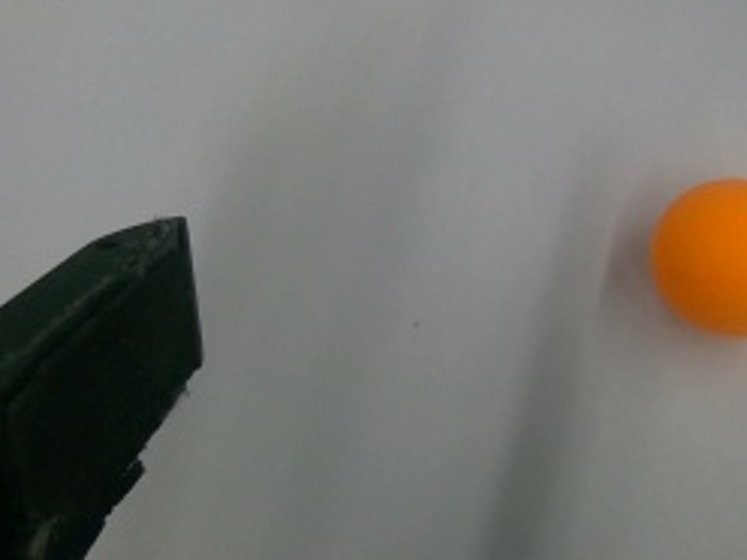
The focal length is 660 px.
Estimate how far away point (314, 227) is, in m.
0.212
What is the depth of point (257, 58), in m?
0.234
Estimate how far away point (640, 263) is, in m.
0.192
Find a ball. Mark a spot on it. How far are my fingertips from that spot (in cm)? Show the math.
Where the fingertips would meet: pixel (513, 242), depth ≈ 11.4 cm
Ball: pixel (736, 254), depth ≈ 15.3 cm
Ahead = object depth - fingertip depth = 15.3 - 11.4 = 3.9 cm
Right of the fingertips ≈ 5.6 cm
Down from the fingertips ≈ 0.5 cm
Distance = sqrt(ahead^2 + right^2 + down^2) = sqrt(3.9^2 + 5.6^2 + 0.5^2) = 6.8 cm
